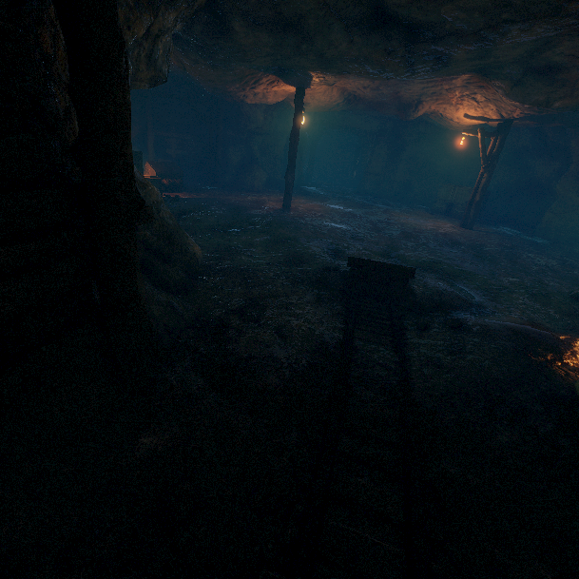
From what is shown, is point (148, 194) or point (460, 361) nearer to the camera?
point (460, 361)

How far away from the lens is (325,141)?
1204 inches

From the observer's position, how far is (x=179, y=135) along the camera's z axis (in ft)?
52.4

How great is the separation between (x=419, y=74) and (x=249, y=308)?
26.4 feet

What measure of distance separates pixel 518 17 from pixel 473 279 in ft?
17.0

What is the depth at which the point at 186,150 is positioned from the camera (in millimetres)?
16439

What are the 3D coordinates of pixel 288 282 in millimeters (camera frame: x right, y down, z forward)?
(-23, -133, 6103)

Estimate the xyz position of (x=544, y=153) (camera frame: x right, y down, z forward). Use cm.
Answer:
(1368, -730, 1662)

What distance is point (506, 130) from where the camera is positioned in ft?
43.3

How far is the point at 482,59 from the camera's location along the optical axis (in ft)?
24.1

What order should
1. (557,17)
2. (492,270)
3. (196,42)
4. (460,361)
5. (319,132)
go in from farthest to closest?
(319,132)
(492,270)
(196,42)
(557,17)
(460,361)

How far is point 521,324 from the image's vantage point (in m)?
5.49

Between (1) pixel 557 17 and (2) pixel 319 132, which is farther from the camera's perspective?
(2) pixel 319 132

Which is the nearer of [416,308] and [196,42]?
[416,308]

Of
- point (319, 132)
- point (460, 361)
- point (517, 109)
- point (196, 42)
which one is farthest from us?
point (319, 132)

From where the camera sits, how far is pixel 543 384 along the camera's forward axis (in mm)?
4050

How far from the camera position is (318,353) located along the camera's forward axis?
403 centimetres

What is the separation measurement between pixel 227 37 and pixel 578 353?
9490 mm

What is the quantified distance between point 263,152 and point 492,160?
13327mm

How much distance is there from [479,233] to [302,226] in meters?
9.17

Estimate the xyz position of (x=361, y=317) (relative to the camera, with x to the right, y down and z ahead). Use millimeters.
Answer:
(1208, 463, 5122)

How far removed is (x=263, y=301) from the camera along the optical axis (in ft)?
17.0

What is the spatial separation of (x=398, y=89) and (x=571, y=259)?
963 centimetres
